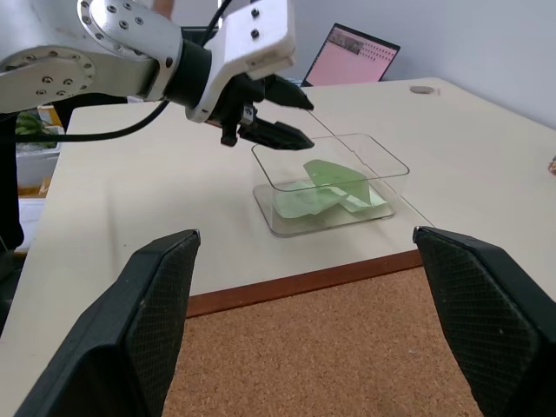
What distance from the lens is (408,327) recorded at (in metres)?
0.25

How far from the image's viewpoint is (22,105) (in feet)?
0.71

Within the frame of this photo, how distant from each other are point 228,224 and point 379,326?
176 millimetres

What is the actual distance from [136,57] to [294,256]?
0.20 m

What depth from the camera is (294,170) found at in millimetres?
417

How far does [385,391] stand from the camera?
0.679ft

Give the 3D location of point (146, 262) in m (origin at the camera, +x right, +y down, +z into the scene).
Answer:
(-0.027, 0.012, 0.073)

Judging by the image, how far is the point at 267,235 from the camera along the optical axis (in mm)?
340

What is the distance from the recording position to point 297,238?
338 millimetres

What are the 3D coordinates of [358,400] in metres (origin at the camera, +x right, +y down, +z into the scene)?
(0.051, 0.115, 0.202)

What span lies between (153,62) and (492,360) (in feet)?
0.81

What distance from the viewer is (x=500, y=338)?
6.4cm

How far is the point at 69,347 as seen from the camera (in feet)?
0.18

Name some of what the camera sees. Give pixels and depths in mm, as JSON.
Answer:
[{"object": "green note", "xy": [327, 192], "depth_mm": 361}]

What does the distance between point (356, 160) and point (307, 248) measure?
6.67 inches

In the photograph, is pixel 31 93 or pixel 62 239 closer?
pixel 31 93

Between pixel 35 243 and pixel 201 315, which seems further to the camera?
pixel 35 243

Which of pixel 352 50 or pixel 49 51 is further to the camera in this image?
pixel 352 50
